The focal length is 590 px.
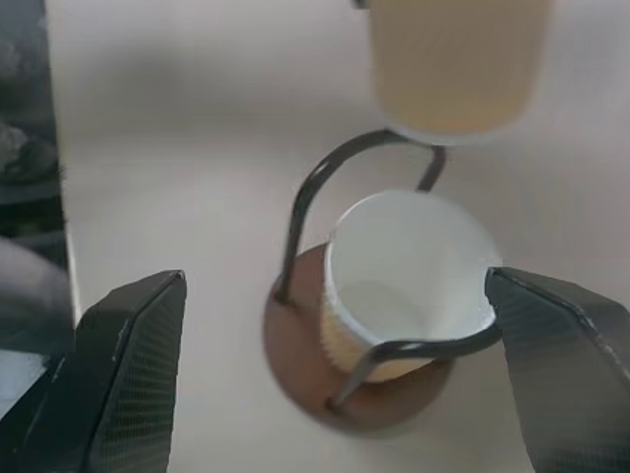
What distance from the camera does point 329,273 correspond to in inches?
9.36

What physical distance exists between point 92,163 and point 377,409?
0.220 m

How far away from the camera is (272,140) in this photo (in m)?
0.367

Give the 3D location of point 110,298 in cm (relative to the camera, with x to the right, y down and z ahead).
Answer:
(-3.0, 0.9, 8.4)

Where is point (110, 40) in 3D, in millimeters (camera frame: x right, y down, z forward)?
(-142, -136, 395)

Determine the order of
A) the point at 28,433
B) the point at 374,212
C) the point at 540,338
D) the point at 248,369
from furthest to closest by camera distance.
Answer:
the point at 248,369, the point at 374,212, the point at 540,338, the point at 28,433

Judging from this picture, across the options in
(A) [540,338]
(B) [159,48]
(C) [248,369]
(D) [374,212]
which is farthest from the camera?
(B) [159,48]

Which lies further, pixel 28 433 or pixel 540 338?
pixel 540 338

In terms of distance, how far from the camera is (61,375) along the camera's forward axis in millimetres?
66

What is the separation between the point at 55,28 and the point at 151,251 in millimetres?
192

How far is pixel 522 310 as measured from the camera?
0.302ft

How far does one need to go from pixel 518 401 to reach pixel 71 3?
0.423m

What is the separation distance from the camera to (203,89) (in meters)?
0.382

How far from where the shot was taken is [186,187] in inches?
13.70

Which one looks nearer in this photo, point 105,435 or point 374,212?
point 105,435

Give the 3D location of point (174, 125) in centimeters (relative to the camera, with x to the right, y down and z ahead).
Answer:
(-9.0, -7.1, 36.8)

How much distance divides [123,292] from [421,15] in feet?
0.407

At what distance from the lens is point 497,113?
0.196 metres

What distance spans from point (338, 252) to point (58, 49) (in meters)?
0.270

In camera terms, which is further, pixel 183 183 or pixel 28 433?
pixel 183 183

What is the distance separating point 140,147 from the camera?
358mm

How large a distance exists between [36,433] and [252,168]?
0.305 metres

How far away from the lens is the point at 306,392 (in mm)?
298
